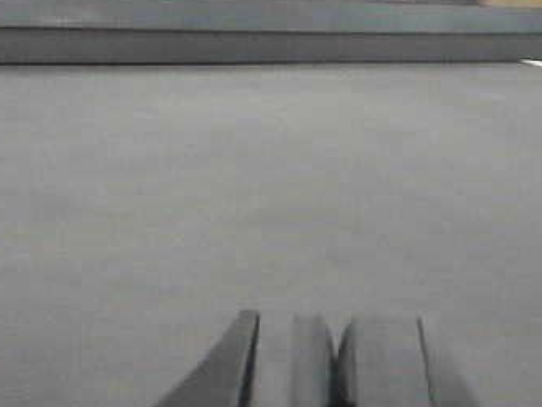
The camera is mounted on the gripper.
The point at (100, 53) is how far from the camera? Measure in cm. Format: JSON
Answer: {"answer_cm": 104.9}
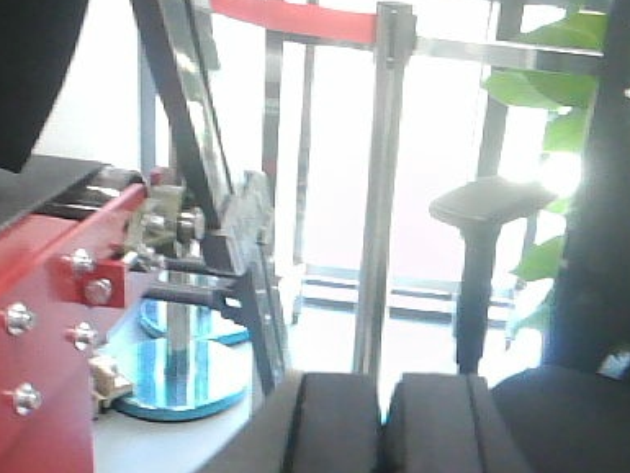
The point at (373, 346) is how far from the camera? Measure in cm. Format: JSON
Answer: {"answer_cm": 143.3}
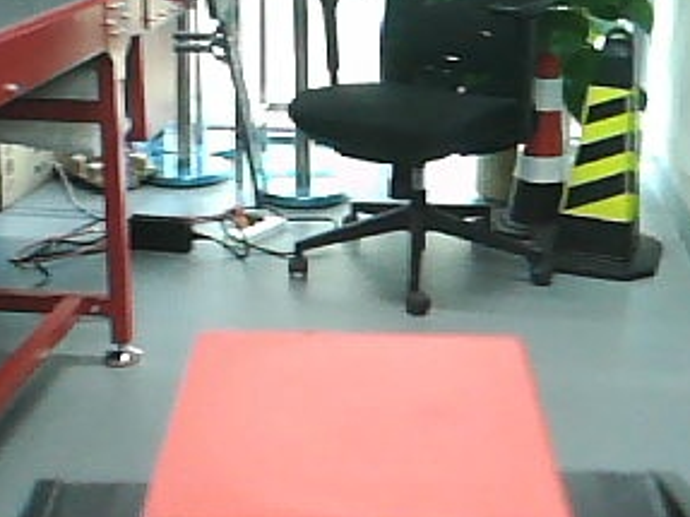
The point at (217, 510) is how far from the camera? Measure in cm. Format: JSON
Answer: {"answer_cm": 8.6}
